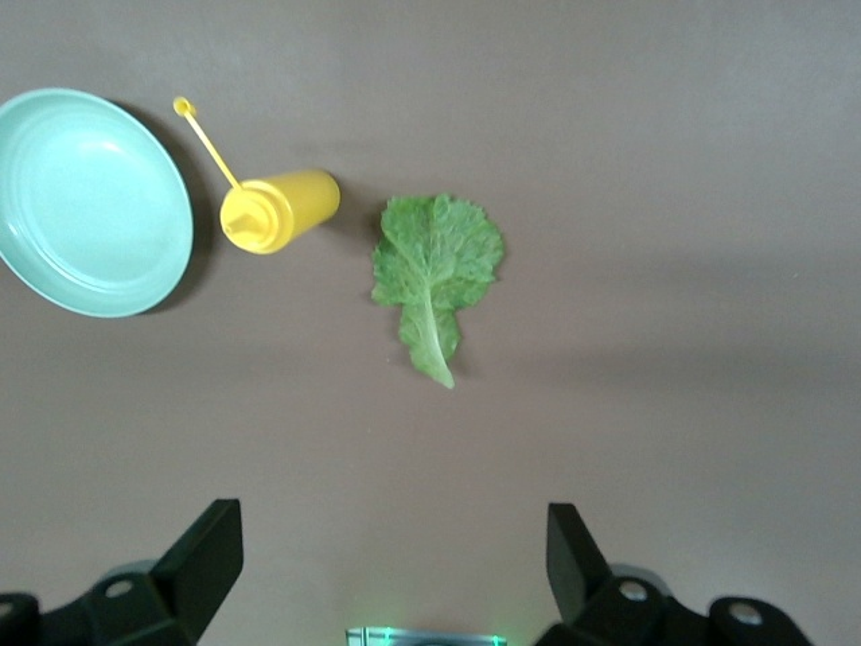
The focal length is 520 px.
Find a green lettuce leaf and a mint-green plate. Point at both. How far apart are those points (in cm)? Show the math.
Green lettuce leaf: pixel (437, 255), depth: about 45.7 cm
Mint-green plate: pixel (97, 232), depth: about 48.5 cm
Offset in the image plane: about 32.1 cm
Depth offset = 48.5 - 45.7 = 2.8 cm
Straight-line distance = sqrt(offset in the image plane^2 + depth offset^2) = sqrt(32.1^2 + 2.8^2) = 32.2 cm
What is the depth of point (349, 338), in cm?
51.0
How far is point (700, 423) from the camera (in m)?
0.512
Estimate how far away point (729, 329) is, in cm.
47.8
